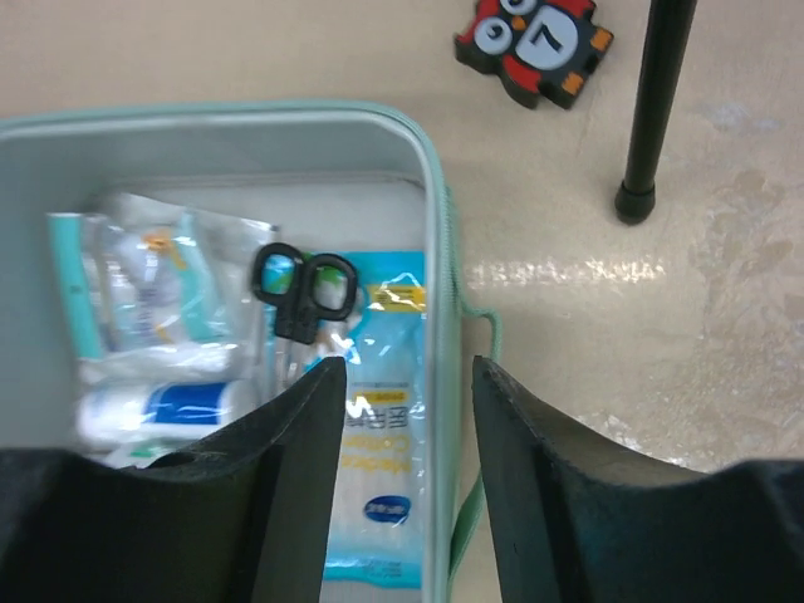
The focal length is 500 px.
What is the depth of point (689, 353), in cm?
24.9
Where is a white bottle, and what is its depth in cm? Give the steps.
Position in the image: (118, 413)
Endpoints: (165, 384), (169, 437)
Size in pixels = sqrt((169 - 165)^2 + (437 - 384)^2) = 53 px
Real size ≈ 2.5 cm
Distance from the camera = focal length * real size / size in pixels = 500 * 2.5 / 53 = 23.6 cm
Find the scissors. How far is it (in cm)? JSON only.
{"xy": [299, 313], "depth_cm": 24.9}
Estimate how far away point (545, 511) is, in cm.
7.0
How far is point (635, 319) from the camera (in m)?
0.253
